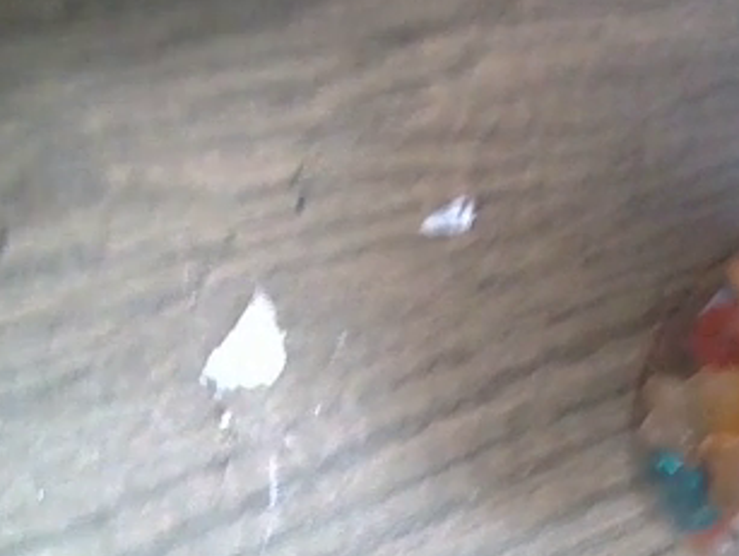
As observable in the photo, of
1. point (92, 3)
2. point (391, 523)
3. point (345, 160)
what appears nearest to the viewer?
point (92, 3)

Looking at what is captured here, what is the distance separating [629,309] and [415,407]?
52 millimetres

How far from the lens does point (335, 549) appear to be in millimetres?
177

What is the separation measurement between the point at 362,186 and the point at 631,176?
0.06 meters

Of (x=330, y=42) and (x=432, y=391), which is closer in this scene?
(x=330, y=42)

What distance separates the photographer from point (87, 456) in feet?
0.51

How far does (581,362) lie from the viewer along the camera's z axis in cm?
19.1

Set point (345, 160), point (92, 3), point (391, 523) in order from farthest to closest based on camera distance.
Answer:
point (391, 523), point (345, 160), point (92, 3)

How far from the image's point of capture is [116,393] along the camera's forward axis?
0.506 ft

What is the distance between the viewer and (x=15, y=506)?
0.498 feet

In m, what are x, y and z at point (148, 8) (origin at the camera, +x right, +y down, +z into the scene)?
(-0.032, -0.039, 0.143)

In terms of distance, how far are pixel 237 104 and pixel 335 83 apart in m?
0.02

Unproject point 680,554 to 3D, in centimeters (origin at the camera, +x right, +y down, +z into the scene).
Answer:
(7.5, 6.7, 21.8)

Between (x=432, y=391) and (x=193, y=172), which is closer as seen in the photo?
(x=193, y=172)

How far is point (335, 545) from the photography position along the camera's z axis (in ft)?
0.58

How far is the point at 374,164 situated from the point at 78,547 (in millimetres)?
79

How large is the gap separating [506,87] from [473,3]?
0.02 metres

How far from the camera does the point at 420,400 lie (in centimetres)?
17.7

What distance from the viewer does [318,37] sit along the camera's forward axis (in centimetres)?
15.4

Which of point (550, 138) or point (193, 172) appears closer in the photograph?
point (193, 172)

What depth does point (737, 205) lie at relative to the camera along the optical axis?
19.9 cm

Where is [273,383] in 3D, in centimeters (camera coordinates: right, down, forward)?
(-1.6, 1.8, 16.4)
